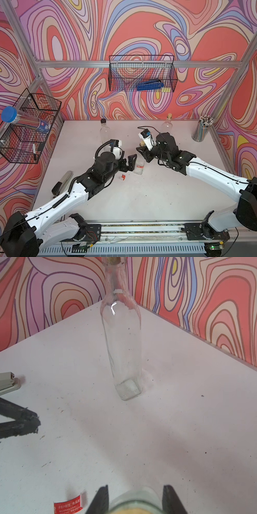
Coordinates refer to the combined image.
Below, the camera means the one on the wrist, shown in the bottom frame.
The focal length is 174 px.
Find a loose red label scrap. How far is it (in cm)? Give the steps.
Pixel: (68, 506)
Edges: (54, 511), (80, 503)
Size in pixels = sqrt((80 - 54)^2 + (511 - 503)^2) = 27 px
Physical size: about 4.3 cm
Depth = focal length * physical size / size in pixels = 174 * 4.3 / 27 = 27.7 cm
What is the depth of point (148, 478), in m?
0.31
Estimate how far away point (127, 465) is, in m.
0.32
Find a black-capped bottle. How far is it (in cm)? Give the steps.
Pixel: (121, 349)
Edges: (102, 323), (141, 315)
Size in pixels = sqrt((141 - 102)^2 + (323 - 315)^2) = 40 px
Physical size: about 6.3 cm
Depth = focal length * physical size / size in pixels = 174 * 6.3 / 40 = 27.4 cm
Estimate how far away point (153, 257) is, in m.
0.53
